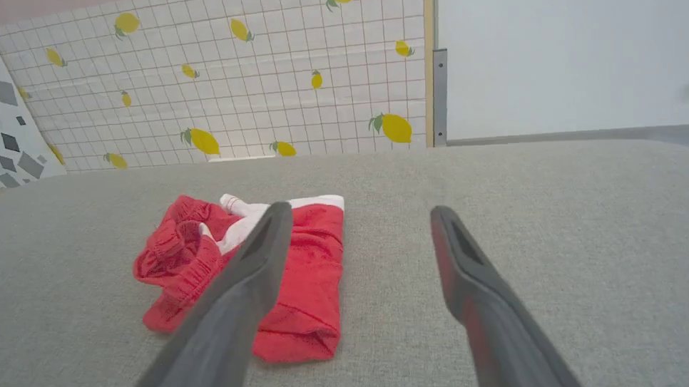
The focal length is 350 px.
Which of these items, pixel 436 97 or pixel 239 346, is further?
pixel 436 97

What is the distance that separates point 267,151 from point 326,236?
82.4cm

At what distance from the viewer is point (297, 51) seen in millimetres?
893

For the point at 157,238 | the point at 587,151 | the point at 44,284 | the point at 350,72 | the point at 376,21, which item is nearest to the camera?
the point at 157,238

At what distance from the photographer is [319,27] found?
2.802 feet

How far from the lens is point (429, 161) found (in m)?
0.43

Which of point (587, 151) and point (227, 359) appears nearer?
point (227, 359)

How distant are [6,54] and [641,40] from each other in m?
1.80

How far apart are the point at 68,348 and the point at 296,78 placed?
79.8 centimetres

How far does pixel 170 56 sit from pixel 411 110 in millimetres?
670

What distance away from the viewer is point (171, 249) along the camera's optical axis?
0.24m

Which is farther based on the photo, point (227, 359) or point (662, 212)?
point (662, 212)

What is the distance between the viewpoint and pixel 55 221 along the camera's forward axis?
421mm

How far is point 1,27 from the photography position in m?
0.96

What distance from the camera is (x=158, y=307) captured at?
249mm

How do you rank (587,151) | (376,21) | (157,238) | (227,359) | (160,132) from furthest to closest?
1. (160,132)
2. (376,21)
3. (587,151)
4. (157,238)
5. (227,359)

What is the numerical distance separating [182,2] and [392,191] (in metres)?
0.83

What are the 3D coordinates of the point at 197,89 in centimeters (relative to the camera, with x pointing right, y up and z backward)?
(-41.3, 29.4, -98.7)

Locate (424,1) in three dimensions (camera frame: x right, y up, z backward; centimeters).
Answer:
(18.6, 44.3, -79.2)

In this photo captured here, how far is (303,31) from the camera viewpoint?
34.06 inches

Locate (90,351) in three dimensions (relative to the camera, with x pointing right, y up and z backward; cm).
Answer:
(-18.2, -11.4, -25.3)

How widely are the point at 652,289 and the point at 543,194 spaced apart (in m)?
0.12

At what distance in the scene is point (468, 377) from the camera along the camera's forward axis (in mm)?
200
